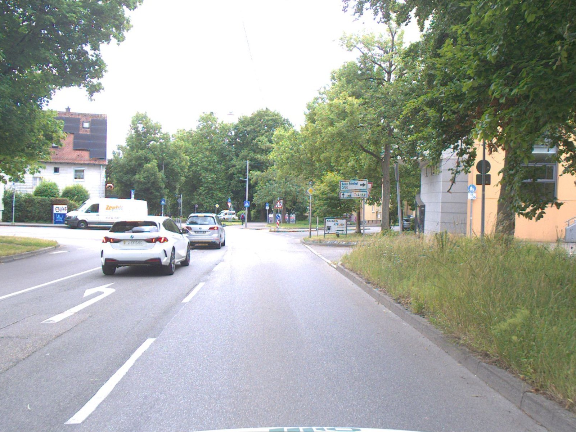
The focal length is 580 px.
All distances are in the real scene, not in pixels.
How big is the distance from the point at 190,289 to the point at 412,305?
200 inches

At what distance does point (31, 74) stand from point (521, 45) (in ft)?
65.8

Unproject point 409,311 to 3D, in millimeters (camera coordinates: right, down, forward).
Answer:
(1845, 1394, 8879)

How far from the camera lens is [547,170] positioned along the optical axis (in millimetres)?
6887

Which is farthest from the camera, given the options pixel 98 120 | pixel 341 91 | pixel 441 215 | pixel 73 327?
pixel 98 120

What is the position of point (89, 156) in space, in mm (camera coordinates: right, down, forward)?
(-21836, -6308, 63933)

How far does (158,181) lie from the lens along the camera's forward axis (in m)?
67.9

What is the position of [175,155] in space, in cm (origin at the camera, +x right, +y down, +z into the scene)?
(-1375, -704, 7097)

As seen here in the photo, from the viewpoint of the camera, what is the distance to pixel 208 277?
14824mm

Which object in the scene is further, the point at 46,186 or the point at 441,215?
the point at 46,186

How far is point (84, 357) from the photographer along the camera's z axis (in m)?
6.39

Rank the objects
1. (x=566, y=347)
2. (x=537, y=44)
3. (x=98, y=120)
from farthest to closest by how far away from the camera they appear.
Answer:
(x=98, y=120)
(x=537, y=44)
(x=566, y=347)

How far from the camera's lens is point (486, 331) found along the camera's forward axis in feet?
19.5

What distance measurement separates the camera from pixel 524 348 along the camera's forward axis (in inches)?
195

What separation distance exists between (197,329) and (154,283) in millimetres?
5692

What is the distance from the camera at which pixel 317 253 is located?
24.9m

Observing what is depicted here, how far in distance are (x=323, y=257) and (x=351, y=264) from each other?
6.69 metres

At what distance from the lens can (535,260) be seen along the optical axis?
12847 mm

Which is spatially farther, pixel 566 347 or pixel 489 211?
pixel 489 211

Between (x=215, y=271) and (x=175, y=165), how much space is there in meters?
55.2

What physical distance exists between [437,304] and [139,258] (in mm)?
8279

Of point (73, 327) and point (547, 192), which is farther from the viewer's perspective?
point (73, 327)

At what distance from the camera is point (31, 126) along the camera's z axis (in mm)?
21630
